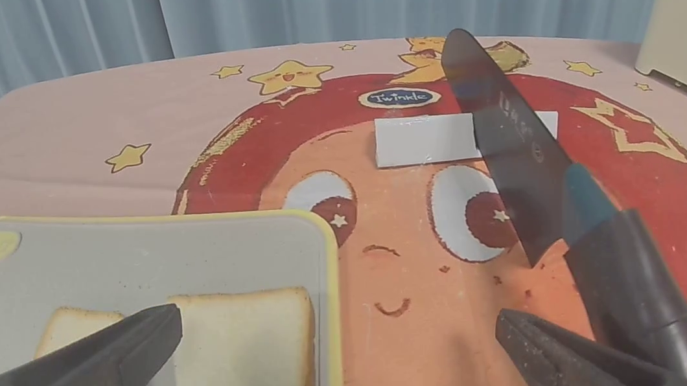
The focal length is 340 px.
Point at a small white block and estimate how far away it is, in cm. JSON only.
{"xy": [439, 138], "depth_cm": 19.2}
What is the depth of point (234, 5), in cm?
82.9
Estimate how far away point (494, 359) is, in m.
0.104
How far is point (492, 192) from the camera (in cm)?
17.4
